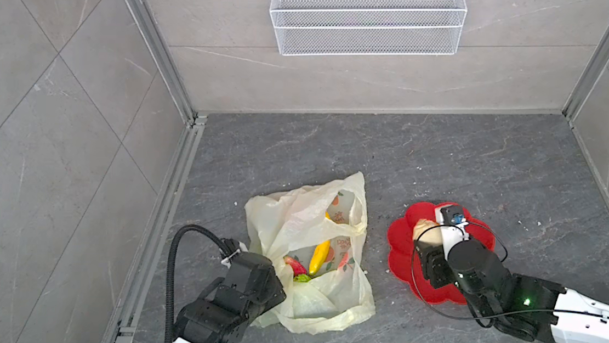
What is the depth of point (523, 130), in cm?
119.4
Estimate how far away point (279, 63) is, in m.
1.135
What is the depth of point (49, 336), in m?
0.752
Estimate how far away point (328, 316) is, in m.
0.700
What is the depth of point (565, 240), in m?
0.966
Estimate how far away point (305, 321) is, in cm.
72.1
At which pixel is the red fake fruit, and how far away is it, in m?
(298, 269), 0.891 m
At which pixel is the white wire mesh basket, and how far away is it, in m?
(305, 23), 0.952 m
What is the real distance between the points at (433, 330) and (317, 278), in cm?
26.7
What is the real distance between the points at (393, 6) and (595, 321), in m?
0.732
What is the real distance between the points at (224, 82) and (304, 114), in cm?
25.0
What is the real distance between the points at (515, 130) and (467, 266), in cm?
72.2
